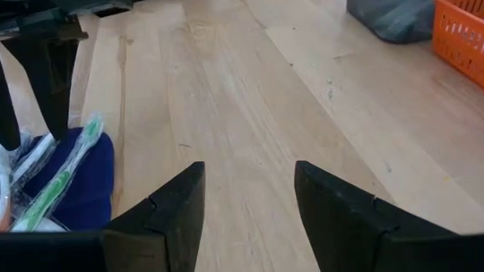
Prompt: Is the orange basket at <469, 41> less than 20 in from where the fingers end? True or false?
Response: true

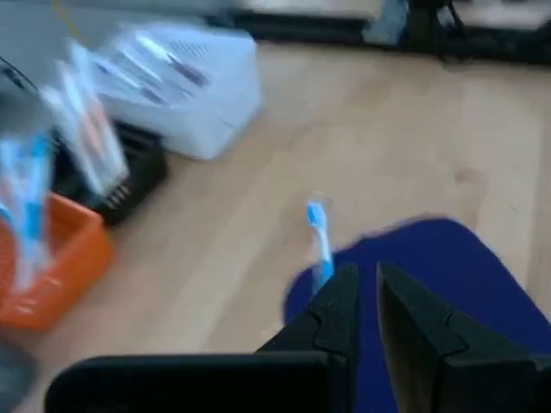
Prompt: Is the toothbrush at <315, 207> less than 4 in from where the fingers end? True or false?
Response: false

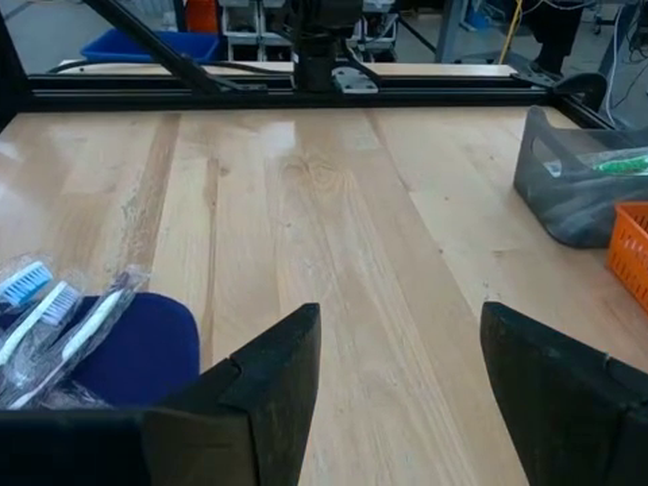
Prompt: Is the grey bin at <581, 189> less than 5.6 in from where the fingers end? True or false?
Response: false

